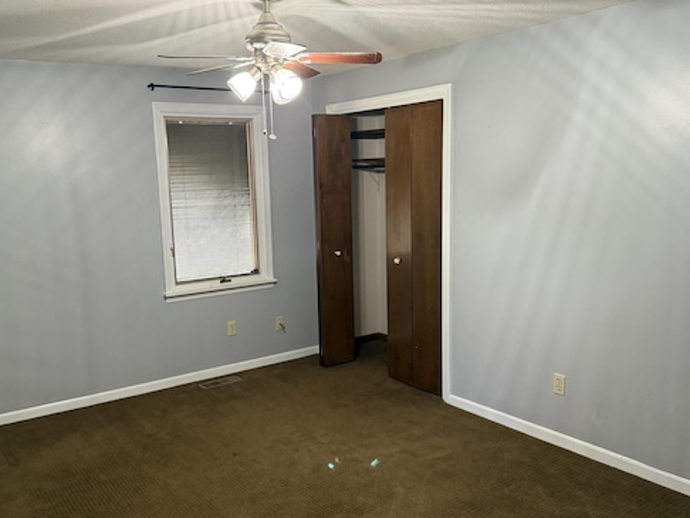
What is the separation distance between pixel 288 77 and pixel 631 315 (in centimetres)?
207

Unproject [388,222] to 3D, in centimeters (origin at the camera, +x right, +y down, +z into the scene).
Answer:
(32, -27, 456)

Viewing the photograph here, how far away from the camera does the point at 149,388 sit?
4.48 metres

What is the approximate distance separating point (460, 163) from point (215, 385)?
7.90 feet

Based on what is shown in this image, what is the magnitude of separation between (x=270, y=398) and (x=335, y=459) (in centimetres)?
105

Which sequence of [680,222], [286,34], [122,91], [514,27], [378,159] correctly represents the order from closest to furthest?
1. [286,34]
2. [680,222]
3. [514,27]
4. [122,91]
5. [378,159]

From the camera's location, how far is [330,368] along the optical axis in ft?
16.2

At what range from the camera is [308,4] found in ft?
9.18

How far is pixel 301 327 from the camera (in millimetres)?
5233

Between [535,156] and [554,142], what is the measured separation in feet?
0.46

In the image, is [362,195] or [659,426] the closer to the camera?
[659,426]

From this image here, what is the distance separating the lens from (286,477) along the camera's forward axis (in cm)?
320

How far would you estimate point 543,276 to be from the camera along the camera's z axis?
3.57 m

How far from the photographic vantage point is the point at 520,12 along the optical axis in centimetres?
312

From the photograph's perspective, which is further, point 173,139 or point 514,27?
point 173,139

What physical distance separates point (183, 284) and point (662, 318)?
3193mm

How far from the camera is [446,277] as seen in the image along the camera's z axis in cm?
416

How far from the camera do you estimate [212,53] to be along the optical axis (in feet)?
12.7

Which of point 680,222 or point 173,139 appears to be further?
point 173,139

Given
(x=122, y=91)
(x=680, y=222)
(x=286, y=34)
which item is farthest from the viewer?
(x=122, y=91)

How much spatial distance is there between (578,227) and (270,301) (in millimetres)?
2546

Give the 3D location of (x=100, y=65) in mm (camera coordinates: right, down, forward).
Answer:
(-1663, -1309, 4103)

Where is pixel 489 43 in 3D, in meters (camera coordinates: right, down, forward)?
(0.85, -1.28, 3.72)
